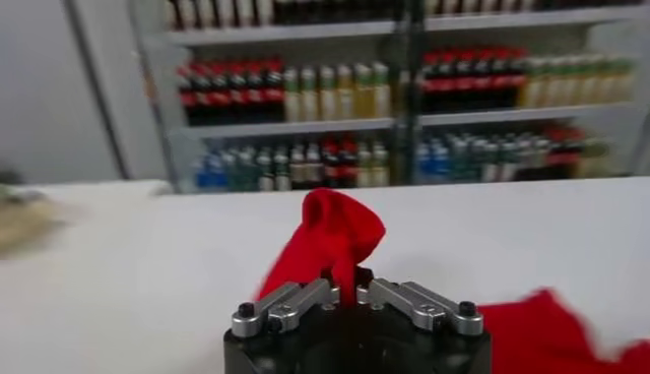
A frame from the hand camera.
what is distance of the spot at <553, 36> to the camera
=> 1.55m
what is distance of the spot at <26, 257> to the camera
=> 0.50m
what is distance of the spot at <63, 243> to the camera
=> 0.54m
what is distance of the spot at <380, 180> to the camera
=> 1.47m
